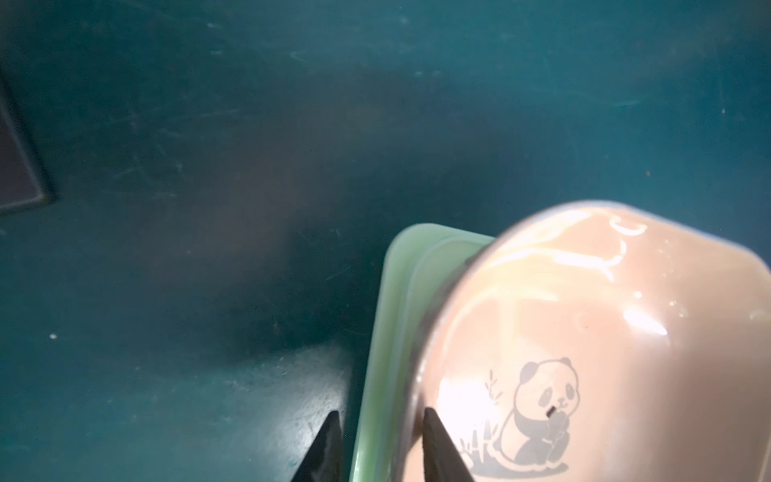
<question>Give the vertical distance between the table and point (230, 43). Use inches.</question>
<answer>0.0</answer>
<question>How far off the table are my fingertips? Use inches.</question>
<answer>1.4</answer>
